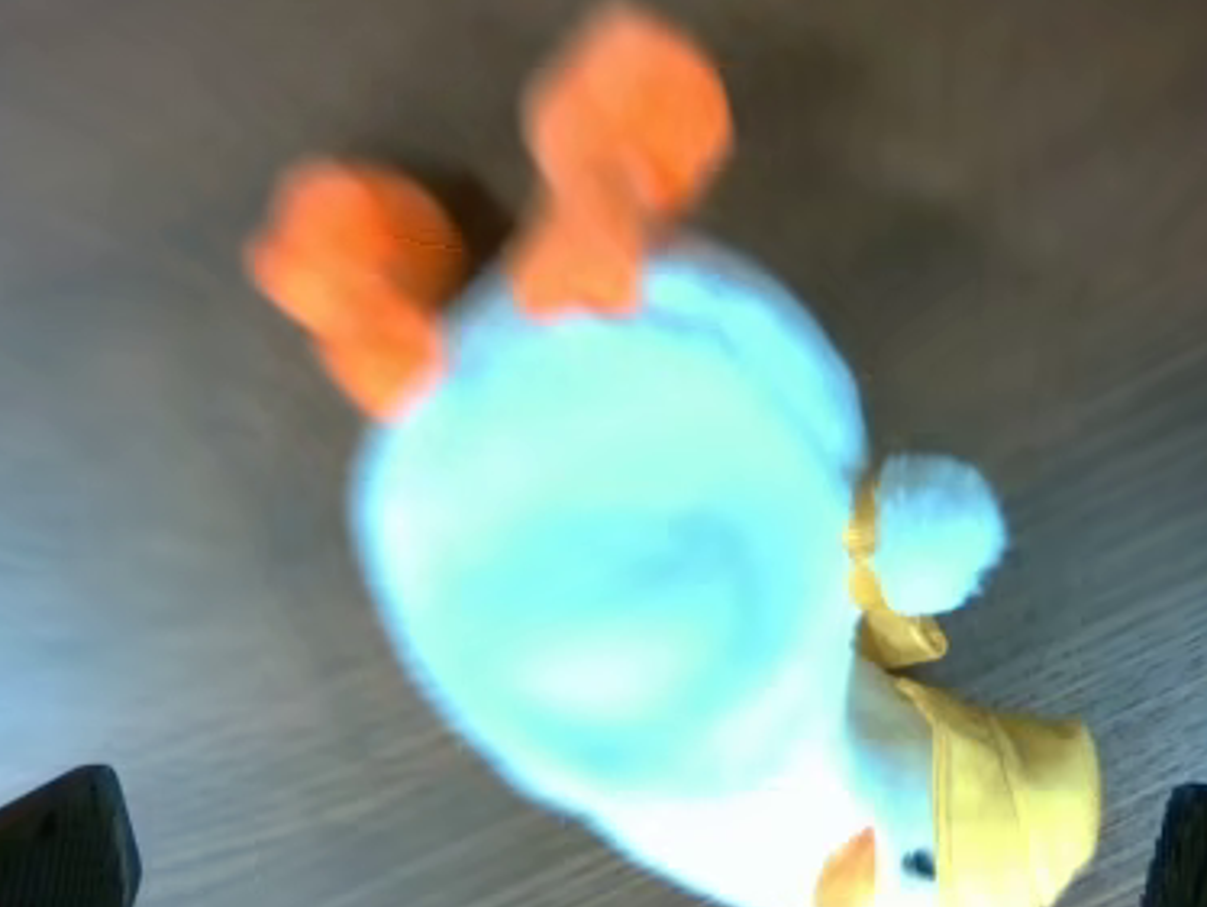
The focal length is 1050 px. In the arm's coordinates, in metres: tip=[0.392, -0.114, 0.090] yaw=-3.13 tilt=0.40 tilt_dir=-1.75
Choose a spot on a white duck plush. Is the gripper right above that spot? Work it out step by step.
White duck plush: at (656, 569)
Going straight down, the gripper lands at: (632, 690)
Gap right in the image ≈ 0.002 m
Gap up in the image ≈ 0.016 m
Image right, in the arm's axes = (cos(yaw), sin(yaw)) = (cos(-3.13), sin(-3.13)) = (-1.000, -0.012)
Image up, in the arm's axes = (-sin(yaw), cos(yaw)) = (0.012, -1.000)
Move = gap right * image right + gap up * image up = 0.002 * (-1.000, -0.012) + 0.016 * (0.012, -1.000) = (-0.002, -0.016) m
Target = tip + move = (0.392, -0.114) + (-0.002, -0.016) = (0.390, -0.130) m
Length of the move = sqrt((-0.002)^2 + (-0.016)^2) = 0.016 m
Lined up (within 0.02 m)? 0.016 < 0.02, so yes
